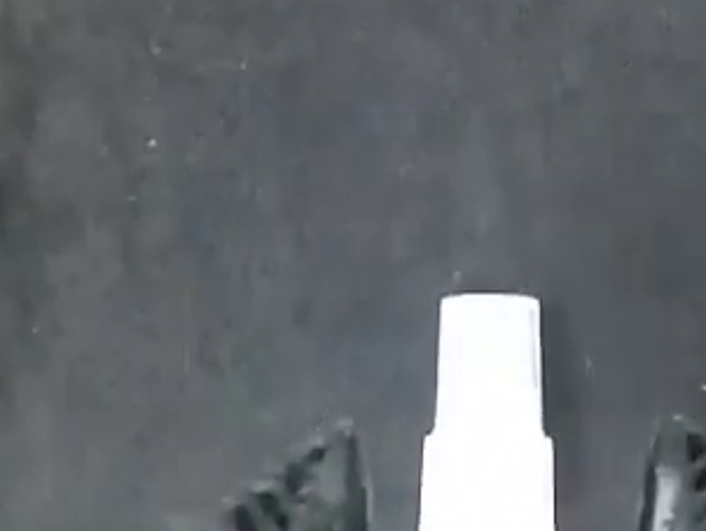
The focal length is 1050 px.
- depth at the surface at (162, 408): 7.7 inches
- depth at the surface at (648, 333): 7.5 inches
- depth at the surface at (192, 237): 7.8 inches
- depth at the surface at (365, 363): 7.6 inches
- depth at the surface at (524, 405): 6.6 inches
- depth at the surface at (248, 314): 7.7 inches
